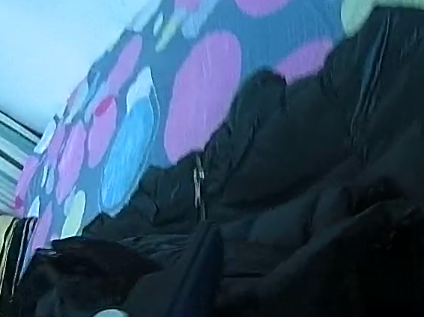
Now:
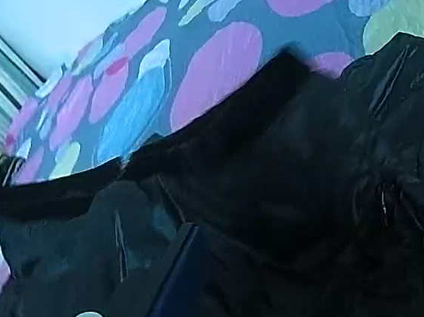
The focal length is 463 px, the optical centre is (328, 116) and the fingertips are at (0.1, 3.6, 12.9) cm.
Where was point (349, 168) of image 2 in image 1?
[353, 158]
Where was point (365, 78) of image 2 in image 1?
[350, 59]
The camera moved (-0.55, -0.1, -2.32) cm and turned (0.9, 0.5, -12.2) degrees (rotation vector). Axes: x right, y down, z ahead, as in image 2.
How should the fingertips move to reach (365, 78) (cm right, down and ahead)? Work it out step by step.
In image 1: (350, 59)
Lens distortion: small
With the camera's turn undone = (350, 59) rotated by (-0.9, -0.5, 12.2) degrees = (357, 72)
Parallax in x = 357 − 365 = -8 px, too small to triangulate
Depth by eye ≈ 26.9 cm
Right of the camera = (x − centre x) × depth ÷ focal length = (365 − 328) × 26.9 ÷ 463 = 2.1 cm
Down from the camera = (y − centre y) × depth ÷ focal length = (78 − 116) × 26.9 ÷ 463 = -2.2 cm
From the fingertips = (right, down, depth) − fingertips = (2.1, -2.2, 26.9) − (0.1, 3.6, 12.9) = (2.0, -5.8, 14.0) cm
If I closed now, would that point be between the fingertips? no
